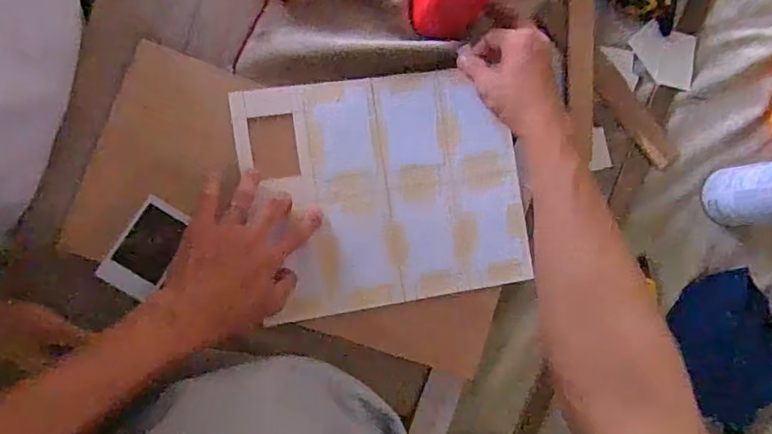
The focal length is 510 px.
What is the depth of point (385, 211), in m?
0.49
